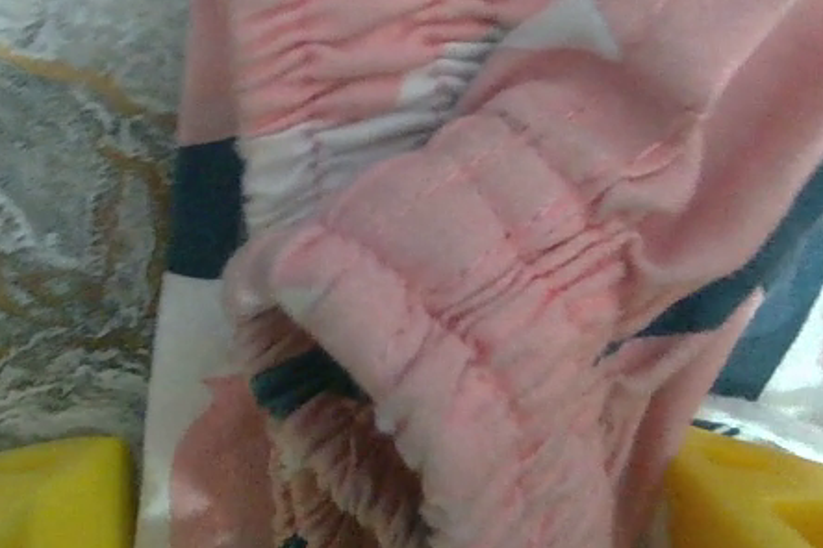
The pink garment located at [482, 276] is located 1.6 inches from the end effector's fingertips.
